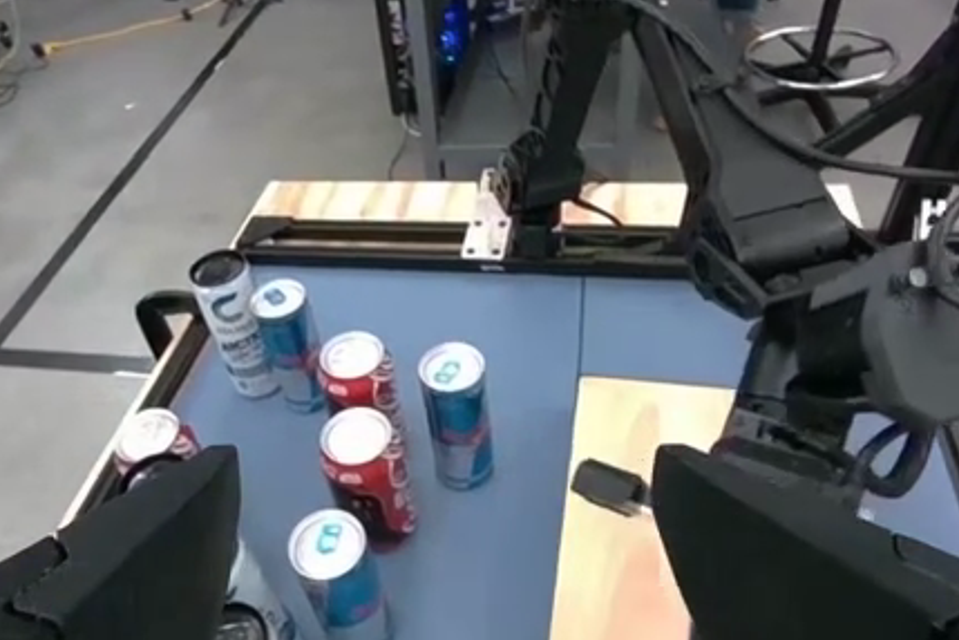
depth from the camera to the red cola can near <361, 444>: 55 cm
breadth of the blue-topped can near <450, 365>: 5 cm
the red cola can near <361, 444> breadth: 6 cm
